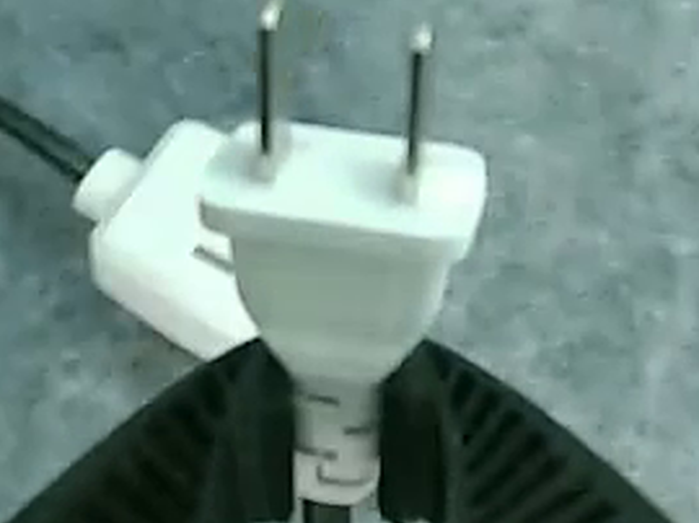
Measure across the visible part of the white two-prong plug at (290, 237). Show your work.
Real size ≈ 2.2 cm
Edge pixels: (200, 204), (443, 293)
Size in pixels = sqrt((443 - 200)^2 + (293 - 204)^2) = 259 px
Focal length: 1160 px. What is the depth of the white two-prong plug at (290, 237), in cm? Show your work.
Distance = focal length * real size / size in pixels = 1160 * 2.2 / 259 = 9.9 cm
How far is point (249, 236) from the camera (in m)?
0.10
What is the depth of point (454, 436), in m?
0.11
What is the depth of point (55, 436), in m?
0.19
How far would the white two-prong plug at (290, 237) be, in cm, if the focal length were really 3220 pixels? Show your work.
Distance = focal length * real size / size in pixels = 3220 * 2.2 / 259 = 27.4 cm
